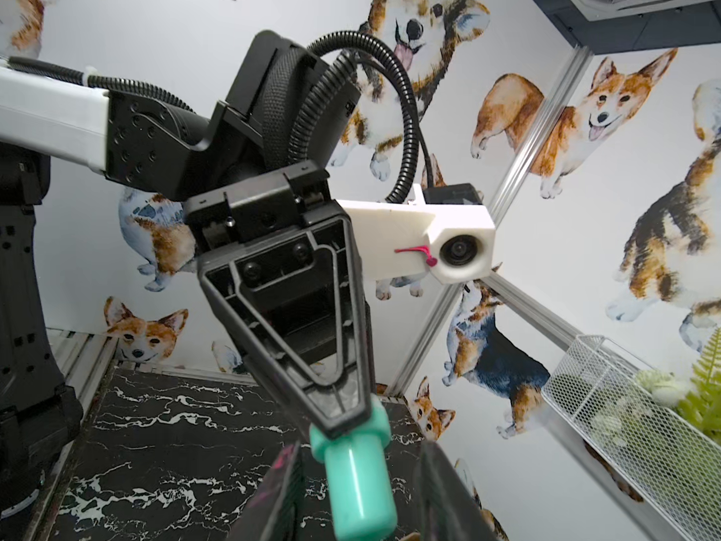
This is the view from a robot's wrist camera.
the surface at 93,242 depth value: 592 mm.
nearer the camera, the surface at 686,235 or the surface at 598,450: The surface at 598,450.
nearest to cam (the surface at 401,42|the surface at 519,338): The surface at 401,42.
far object the surface at 597,436 vs the surface at 158,423: The surface at 158,423.
Euclidean distance the surface at 686,235 to the surface at 93,242: 1000 mm.
the surface at 158,423–the surface at 598,450 distance: 677 mm.
3D distance between the surface at 401,42 and the surface at 597,436: 679 mm.
